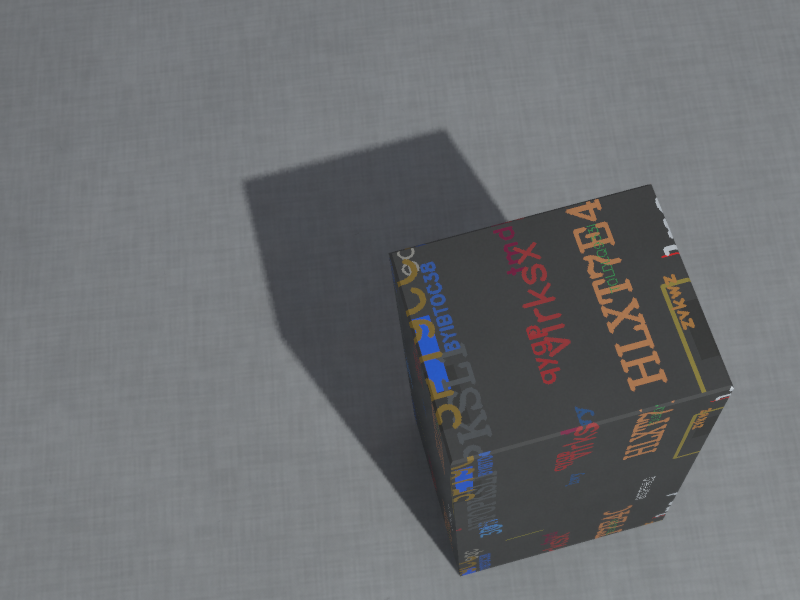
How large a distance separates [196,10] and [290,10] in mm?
44

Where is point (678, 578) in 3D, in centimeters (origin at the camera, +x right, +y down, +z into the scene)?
(10.1, 10.1, 44.3)

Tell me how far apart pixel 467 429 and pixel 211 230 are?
0.736 ft

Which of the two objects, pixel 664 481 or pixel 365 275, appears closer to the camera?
pixel 664 481

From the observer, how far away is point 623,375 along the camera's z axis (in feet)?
1.07

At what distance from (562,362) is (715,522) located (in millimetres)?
157

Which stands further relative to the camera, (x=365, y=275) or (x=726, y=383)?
(x=365, y=275)

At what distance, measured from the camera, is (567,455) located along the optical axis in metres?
0.34

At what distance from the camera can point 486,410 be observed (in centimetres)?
32.4

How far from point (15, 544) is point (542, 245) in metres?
0.25

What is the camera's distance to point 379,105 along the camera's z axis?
53.4 cm

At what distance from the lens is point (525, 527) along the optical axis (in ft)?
1.33

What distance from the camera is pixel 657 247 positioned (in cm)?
34.0

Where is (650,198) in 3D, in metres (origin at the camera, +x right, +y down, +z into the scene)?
(0.071, -0.029, 0.346)

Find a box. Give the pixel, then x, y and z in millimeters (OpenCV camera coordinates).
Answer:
(556, 375), at (42, 20, 326)

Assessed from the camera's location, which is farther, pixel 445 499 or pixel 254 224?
pixel 254 224

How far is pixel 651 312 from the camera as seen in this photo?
332mm

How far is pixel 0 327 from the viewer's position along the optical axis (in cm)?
50.2
